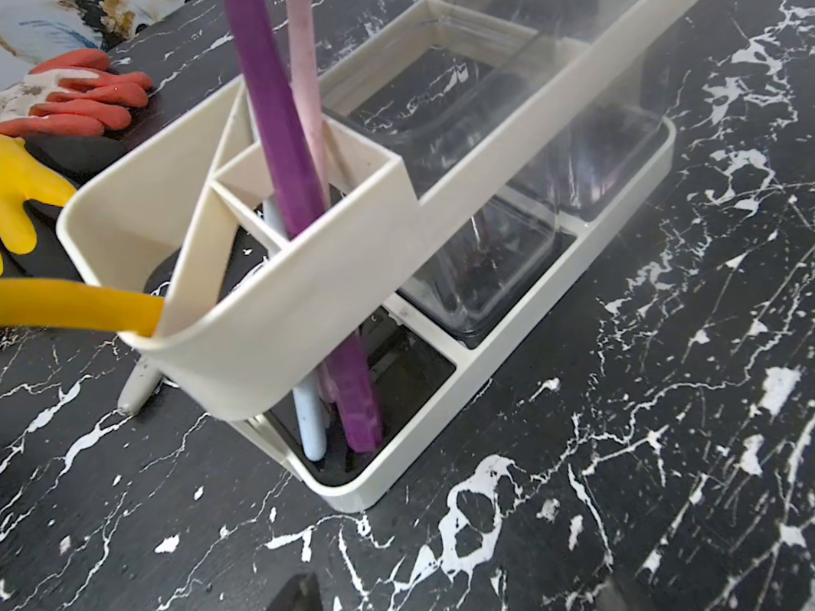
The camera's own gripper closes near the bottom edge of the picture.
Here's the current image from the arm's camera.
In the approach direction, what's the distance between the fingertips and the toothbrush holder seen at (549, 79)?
10.8 cm
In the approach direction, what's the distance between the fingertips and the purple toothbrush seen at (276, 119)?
6.4 cm
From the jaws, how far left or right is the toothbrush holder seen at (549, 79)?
2.7 cm to the right
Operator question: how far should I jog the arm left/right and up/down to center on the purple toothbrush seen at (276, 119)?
4.4 cm to the left, then 7.0 cm up
